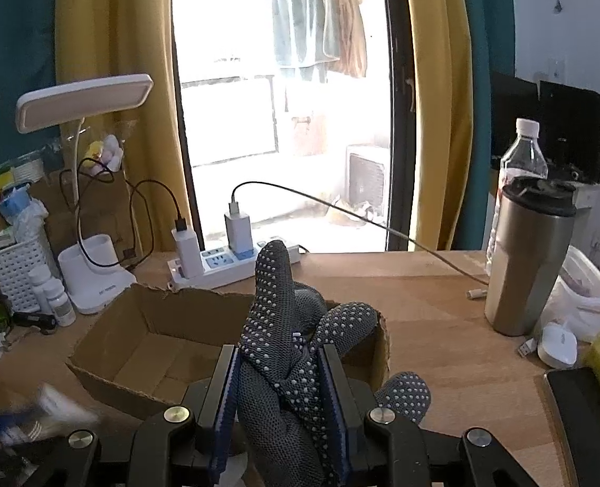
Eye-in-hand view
The spot at [74, 333] has a depth from the camera of 34.2 cm.
The camera depth at the spot at [456, 145] is 89.9 cm.
From the viewpoint of this photo, the spot at [140, 231] is 50.0 cm away.
